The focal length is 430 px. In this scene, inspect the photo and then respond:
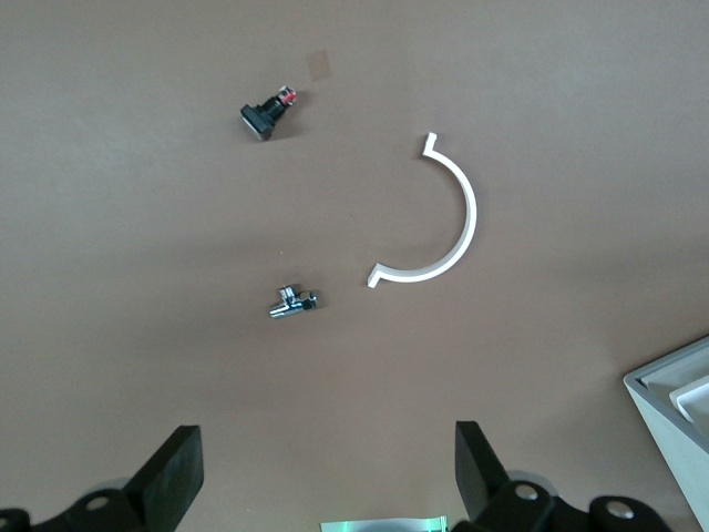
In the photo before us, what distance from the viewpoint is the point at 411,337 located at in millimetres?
564

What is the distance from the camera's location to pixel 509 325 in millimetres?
553

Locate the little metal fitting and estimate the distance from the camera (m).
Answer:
(294,302), 0.538 m

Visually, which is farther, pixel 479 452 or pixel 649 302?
pixel 649 302

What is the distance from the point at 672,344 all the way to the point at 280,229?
1.720ft

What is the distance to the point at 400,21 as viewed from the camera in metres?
0.47

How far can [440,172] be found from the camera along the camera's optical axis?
505 mm

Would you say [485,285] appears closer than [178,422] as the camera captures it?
Yes

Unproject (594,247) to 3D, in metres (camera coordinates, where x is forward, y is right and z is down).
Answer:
(0.521, 0.289, -0.028)

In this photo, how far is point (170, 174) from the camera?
1.706ft

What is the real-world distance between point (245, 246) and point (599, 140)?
439mm

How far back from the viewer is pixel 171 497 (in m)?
0.13

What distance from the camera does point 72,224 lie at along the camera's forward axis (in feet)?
1.78

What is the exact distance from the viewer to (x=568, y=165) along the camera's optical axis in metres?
0.50

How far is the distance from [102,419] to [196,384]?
0.16 m

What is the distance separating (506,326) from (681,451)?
23.5 centimetres

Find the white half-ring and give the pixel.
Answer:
[471, 216]

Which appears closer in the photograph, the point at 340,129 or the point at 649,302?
the point at 340,129

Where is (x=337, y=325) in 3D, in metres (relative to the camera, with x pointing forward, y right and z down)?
(0.564, -0.027, 0.071)
